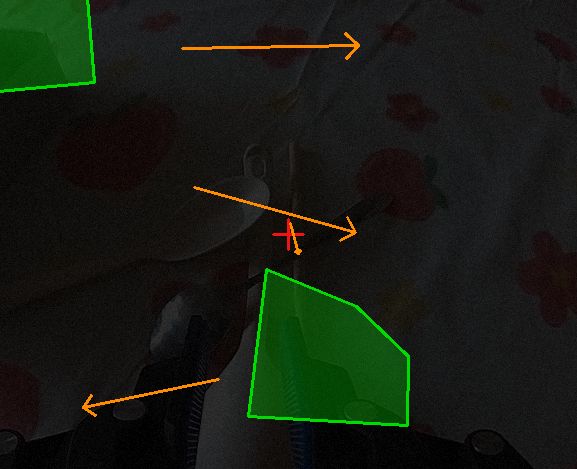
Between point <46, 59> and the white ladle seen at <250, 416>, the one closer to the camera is the white ladle seen at <250, 416>.
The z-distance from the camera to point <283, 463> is 5.4in.
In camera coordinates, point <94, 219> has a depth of 8.3in.
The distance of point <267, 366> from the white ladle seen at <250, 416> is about 0.9in.
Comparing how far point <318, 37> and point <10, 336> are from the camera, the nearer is point <10, 336>.
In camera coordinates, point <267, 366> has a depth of 6.2in.
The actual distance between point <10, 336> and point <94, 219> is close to 3.1in.
